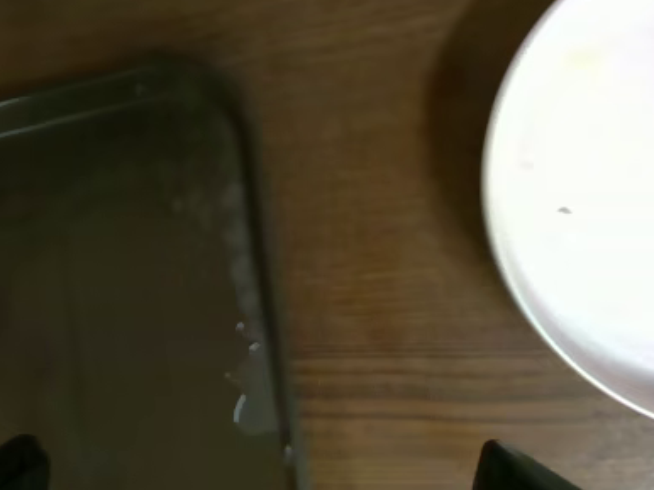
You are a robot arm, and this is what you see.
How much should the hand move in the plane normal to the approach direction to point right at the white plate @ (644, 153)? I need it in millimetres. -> right: 153 millimetres, up: 21 millimetres
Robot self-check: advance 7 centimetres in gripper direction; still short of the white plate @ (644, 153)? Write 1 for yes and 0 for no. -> 1
